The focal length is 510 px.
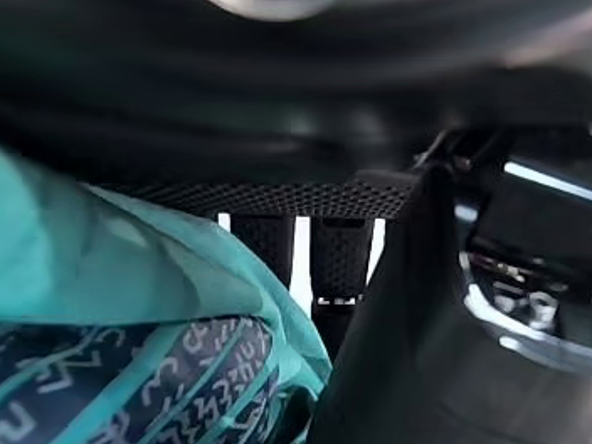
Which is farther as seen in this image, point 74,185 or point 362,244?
point 362,244

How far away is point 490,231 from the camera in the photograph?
62 millimetres

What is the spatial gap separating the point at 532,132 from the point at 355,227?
64mm

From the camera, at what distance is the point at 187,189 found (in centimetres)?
8.4

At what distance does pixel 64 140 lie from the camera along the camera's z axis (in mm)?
69

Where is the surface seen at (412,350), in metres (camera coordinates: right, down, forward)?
(0.015, 0.016, 0.061)

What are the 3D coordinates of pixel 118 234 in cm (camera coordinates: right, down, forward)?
(-2.6, 0.2, 7.7)

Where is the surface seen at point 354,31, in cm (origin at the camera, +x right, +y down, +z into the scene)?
(0.6, -1.8, 5.4)

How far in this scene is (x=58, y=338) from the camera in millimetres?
73

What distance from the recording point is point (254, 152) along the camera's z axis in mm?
70

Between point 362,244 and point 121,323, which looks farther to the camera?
point 362,244

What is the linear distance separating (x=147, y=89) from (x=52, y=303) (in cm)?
3.2

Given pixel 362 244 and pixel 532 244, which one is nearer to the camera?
pixel 532 244

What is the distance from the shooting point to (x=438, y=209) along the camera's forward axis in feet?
0.21

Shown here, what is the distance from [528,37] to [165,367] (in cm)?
6.1

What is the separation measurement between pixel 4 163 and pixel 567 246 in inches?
2.70

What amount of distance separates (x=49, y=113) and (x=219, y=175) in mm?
23

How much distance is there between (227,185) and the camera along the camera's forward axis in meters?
0.08

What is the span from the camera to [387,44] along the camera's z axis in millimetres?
54

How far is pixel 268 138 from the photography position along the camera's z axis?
2.61 inches

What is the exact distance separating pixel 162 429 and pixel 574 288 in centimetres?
6.0
